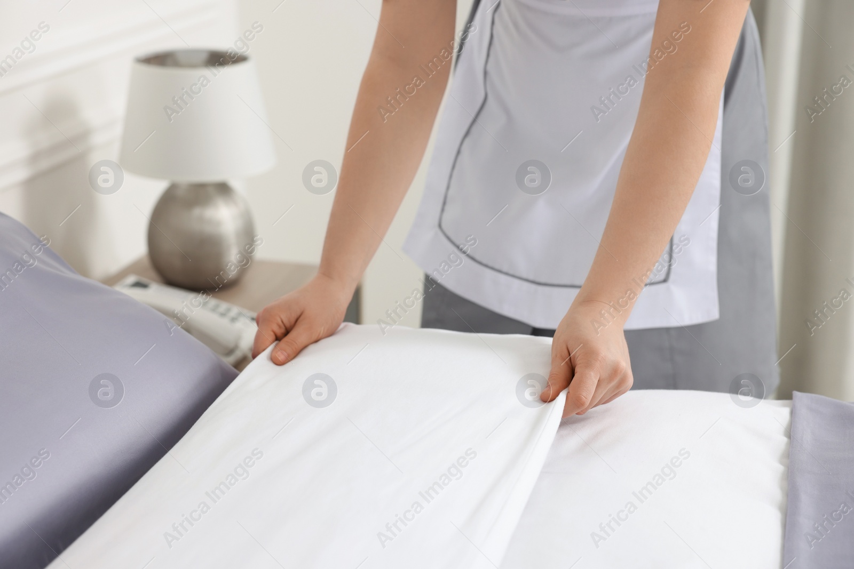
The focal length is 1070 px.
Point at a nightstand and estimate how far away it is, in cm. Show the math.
Position in the image: (250, 286)
Edge pixels: (102, 281), (358, 296)
Span in pixels = sqrt((358 - 102)**2 + (296 - 281)**2) = 256 px
Real span ~ 40.6 cm
Depth = focal length * real span / span in pixels = 1070 * 40.6 / 256 = 169.7 cm
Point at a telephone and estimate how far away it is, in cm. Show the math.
Position in the image: (199, 315)
Edge pixels: (124, 278), (250, 343)
Span in pixels = sqrt((250 - 124)**2 + (343 - 278)**2) = 142 px
Real span ~ 19.4 cm
Depth = focal length * real span / span in pixels = 1070 * 19.4 / 142 = 146.2 cm
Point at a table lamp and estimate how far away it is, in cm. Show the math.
Position in the image: (196, 159)
Edge pixels: (191, 49), (207, 288)
Span in pixels = sqrt((207 - 191)**2 + (288 - 49)**2) = 240 px
Real span ~ 34.0 cm
Depth = focal length * real span / span in pixels = 1070 * 34.0 / 240 = 151.6 cm
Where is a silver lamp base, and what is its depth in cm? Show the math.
Position in the image: (200, 235)
Edge pixels: (197, 289), (204, 183)
Span in pixels = sqrt((204 - 197)**2 + (289 - 183)**2) = 106 px
Real span ~ 15.5 cm
Depth = focal length * real span / span in pixels = 1070 * 15.5 / 106 = 156.5 cm
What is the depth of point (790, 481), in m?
0.99
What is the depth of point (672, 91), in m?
1.05
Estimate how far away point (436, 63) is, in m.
1.25
